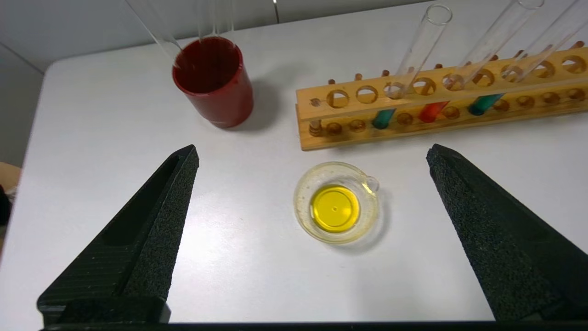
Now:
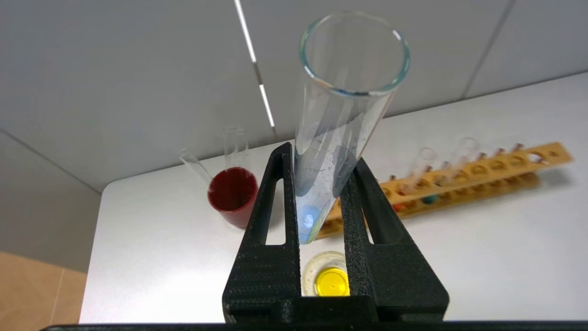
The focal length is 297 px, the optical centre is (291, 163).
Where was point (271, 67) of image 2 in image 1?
out of view
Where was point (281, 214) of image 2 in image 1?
[272, 115]
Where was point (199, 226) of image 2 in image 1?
[167, 122]
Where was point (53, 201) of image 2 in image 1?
out of view
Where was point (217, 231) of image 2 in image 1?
[190, 130]
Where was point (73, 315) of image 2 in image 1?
hidden
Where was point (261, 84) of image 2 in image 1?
out of view
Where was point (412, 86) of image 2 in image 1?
out of view
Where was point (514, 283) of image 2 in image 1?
[582, 225]
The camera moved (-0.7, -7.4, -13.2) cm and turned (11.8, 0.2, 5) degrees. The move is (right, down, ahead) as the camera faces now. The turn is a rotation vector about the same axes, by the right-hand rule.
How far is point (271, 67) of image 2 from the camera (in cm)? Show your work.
In image 1: out of view, so can't triangulate
Estimated depth: about 48.0 cm
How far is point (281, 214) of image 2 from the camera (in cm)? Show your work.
In image 1: (272, 115)
Lens distortion: small
With the camera's turn undone = (272, 115) rotated by (-11.8, -0.2, -5) degrees = (270, 178)
Shift in y = 178 - 214 = -36 px
Pixels from centre = 178 - 163 = 15 px
Depth = (focal length * move down - pixels from centre * move ahead) / shift = (297 * (-7.4) - 15 * (-13.2)) / (-36) = (-2197.8 - (-198)) / (-36) = -1999.8 / (-36) = 55.5 cm
